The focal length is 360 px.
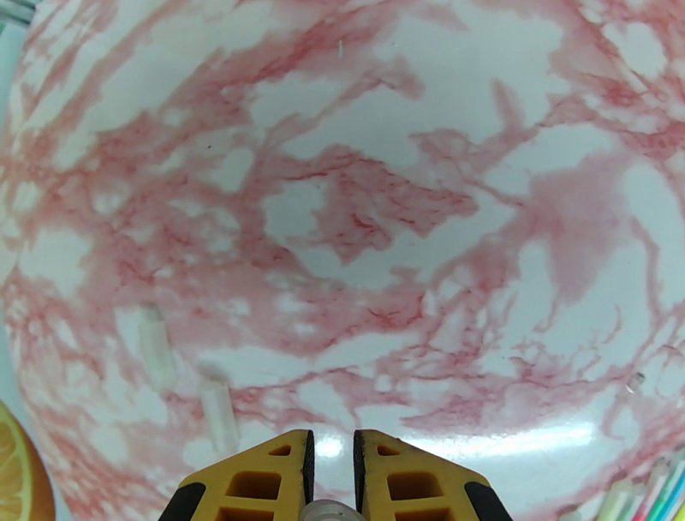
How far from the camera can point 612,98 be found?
0.380 ft

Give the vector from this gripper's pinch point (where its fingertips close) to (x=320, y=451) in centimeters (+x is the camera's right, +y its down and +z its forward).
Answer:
(-0.9, 4.3, 7.1)

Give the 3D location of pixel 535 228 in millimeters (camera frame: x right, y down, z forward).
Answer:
(83, -15, 133)

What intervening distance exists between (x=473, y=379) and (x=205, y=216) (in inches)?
5.59

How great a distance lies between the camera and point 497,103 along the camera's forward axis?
0.130 metres

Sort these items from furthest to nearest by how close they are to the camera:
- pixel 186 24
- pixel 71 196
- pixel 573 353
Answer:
1. pixel 71 196
2. pixel 186 24
3. pixel 573 353

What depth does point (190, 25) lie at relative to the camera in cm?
15.4

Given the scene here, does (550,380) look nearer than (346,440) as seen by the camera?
Yes

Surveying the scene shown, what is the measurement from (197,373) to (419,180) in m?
0.140

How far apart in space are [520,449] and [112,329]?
23.1cm

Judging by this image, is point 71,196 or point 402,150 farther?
point 71,196

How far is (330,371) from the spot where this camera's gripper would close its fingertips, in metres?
0.066

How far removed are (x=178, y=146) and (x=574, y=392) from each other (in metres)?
0.227

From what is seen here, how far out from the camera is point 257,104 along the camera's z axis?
0.151 m

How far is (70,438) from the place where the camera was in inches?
8.25

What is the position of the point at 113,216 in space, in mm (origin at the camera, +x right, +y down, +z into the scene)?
(-124, -28, 174)

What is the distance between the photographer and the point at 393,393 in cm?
15.1

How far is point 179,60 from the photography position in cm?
15.7

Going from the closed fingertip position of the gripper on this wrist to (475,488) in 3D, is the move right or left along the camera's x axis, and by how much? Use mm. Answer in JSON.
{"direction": "right", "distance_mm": 26}

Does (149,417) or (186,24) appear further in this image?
(149,417)

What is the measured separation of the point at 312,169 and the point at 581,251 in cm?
12.3

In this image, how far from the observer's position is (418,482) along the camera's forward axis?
0.227 ft

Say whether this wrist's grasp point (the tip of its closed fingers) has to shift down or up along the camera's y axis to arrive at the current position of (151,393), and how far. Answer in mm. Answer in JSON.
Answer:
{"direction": "down", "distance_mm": 26}

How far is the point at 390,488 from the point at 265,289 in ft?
0.351

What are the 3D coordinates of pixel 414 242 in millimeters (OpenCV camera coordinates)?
(32, -9, 144)

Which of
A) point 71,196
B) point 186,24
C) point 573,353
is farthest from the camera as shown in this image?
point 71,196

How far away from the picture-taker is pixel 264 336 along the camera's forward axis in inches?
6.33
